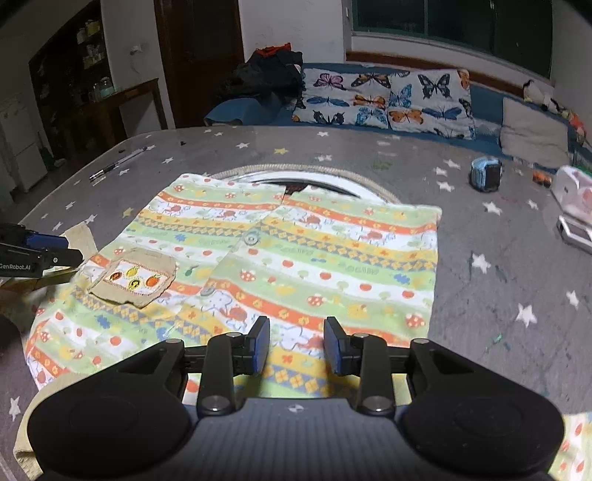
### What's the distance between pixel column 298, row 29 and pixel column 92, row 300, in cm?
roughly 213 cm

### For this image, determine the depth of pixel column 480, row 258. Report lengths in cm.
roughly 22 cm

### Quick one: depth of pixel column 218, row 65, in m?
roughly 1.87 m

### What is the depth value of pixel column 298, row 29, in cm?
roughly 149 cm

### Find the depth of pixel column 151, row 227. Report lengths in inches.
roughly 11 in

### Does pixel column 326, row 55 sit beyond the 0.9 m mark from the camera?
yep

